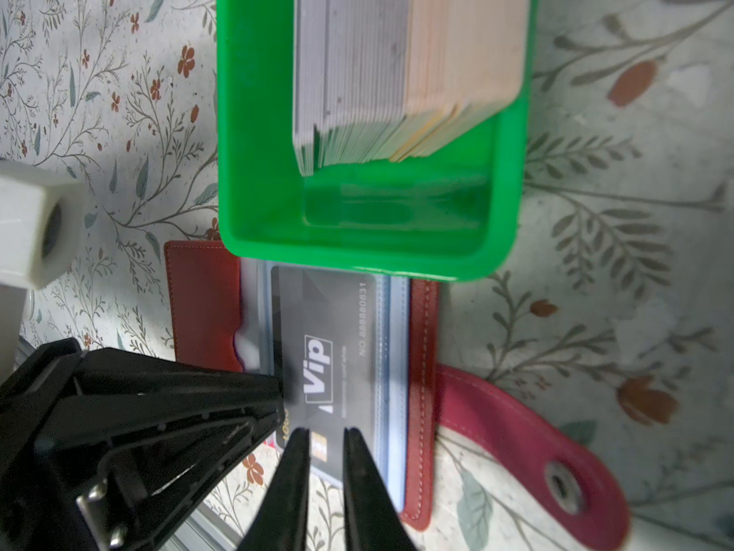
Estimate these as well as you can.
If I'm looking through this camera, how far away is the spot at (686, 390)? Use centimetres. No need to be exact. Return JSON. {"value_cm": 9}
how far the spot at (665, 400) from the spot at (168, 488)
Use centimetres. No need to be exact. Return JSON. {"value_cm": 17}
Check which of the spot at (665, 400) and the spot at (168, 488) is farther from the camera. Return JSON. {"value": "spot at (168, 488)"}
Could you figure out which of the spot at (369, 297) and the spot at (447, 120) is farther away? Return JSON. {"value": "spot at (369, 297)"}
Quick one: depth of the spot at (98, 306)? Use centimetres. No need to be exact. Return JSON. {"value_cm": 26}
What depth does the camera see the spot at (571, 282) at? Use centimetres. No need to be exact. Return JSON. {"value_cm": 10}
